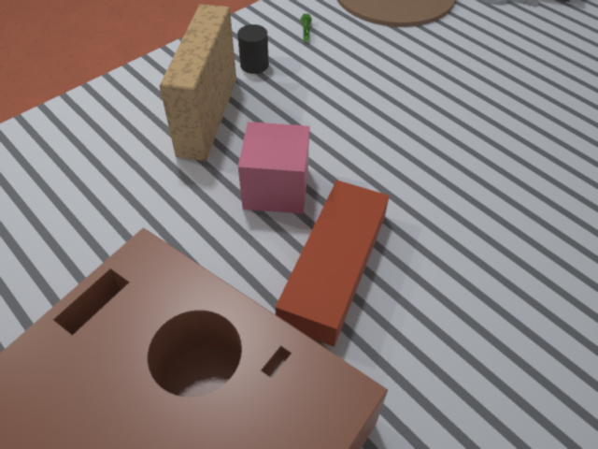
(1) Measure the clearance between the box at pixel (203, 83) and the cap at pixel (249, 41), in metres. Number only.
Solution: 0.010
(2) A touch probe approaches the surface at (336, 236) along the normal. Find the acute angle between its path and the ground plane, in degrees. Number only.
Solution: 90
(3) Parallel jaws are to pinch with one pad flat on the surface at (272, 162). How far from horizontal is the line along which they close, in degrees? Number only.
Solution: 90
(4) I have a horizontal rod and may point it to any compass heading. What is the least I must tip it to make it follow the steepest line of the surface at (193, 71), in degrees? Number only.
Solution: 1
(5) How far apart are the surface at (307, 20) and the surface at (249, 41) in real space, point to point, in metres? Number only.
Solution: 0.073
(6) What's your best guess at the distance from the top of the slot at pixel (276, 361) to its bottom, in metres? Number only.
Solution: 0.007
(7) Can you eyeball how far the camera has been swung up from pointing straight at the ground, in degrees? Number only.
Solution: 38
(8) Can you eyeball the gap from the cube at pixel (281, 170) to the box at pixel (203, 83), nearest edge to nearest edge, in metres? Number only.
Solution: 0.027
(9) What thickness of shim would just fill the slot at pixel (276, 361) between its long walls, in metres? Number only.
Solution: 0.006
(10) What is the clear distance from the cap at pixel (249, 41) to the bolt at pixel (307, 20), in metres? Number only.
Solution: 0.034
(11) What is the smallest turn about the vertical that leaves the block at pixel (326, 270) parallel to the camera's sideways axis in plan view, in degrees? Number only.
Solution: 68
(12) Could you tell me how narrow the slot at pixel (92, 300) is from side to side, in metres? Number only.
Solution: 0.012
